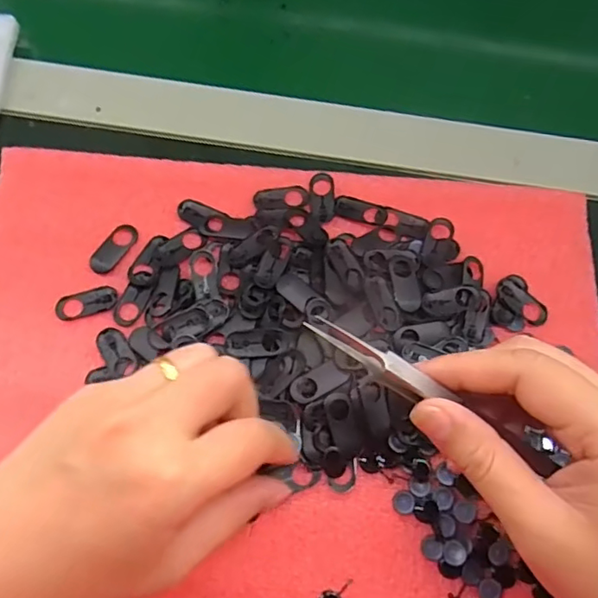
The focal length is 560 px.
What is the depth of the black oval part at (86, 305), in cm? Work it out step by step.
Endpoints: (55, 312), (118, 295)
Physical span ≈ 3.5 cm
Span in pixels = √((118 - 55)² + (312 - 295)²) = 65 px
Depth = focal length × physical span / span in pixels = 560 × 3.5 / 65 = 30.2 cm
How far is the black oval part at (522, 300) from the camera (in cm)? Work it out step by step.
Endpoints: (495, 312), (548, 312)
Physical span ≈ 2.9 cm
Span in pixels = 548 - 495 = 53 px
Depth = focal length × physical span / span in pixels = 560 × 2.9 / 53 = 30.6 cm
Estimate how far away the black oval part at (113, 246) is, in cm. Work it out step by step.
Endpoints: (133, 226), (93, 272)
Physical span ≈ 3.3 cm
Span in pixels = √((133 - 93)² + (272 - 226)²) = 61 px
Depth = focal length × physical span / span in pixels = 560 × 3.3 / 61 = 30.3 cm
